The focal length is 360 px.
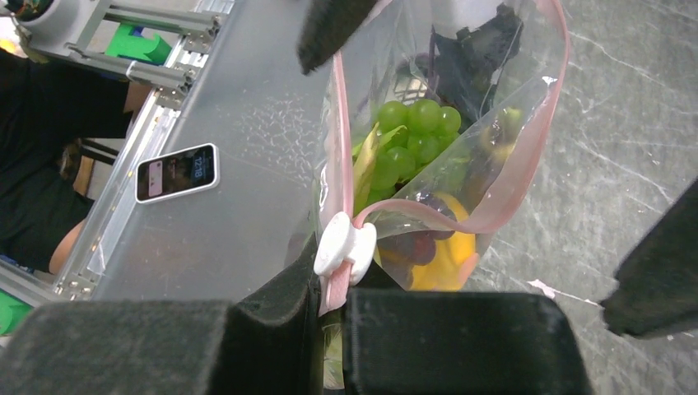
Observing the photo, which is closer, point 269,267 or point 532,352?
point 532,352

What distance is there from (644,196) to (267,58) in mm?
594

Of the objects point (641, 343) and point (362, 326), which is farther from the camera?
point (641, 343)

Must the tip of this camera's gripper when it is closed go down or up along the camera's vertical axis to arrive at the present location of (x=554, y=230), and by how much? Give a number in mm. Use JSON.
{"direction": "down", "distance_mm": 24}

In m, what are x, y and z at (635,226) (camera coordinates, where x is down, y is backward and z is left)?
(0.037, -0.429, -0.340)

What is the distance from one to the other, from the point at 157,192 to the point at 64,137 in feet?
1.54

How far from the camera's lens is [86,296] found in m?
0.57

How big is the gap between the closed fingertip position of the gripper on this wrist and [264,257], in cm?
39.9

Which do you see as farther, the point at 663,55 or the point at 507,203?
the point at 663,55

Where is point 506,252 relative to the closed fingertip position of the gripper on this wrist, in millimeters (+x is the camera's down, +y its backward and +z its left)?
(53, -304, -198)

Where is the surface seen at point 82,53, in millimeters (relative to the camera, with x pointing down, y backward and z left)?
(-278, -692, 535)

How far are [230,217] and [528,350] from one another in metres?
0.56

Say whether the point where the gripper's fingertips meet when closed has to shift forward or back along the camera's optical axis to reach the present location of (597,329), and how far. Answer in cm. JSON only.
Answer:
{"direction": "forward", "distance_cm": 26.0}

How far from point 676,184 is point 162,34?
2.866 feet

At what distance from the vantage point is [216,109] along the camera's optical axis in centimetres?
61.7

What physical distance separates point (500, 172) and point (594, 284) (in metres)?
0.37

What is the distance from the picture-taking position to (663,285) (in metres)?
0.07

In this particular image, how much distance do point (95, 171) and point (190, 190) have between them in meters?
0.61

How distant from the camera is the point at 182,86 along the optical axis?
0.63m

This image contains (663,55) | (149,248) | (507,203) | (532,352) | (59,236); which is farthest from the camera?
(59,236)

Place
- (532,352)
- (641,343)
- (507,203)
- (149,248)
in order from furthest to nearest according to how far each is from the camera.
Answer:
1. (149,248)
2. (641,343)
3. (507,203)
4. (532,352)

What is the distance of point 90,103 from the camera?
32.13 inches

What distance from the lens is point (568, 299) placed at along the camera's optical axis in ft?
1.39

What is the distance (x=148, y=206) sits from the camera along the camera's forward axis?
0.59 m

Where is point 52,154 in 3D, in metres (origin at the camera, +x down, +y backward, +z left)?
(-0.097, -0.823, 0.707)

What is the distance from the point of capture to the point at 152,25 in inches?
27.45

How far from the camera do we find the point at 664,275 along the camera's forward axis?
0.250 ft
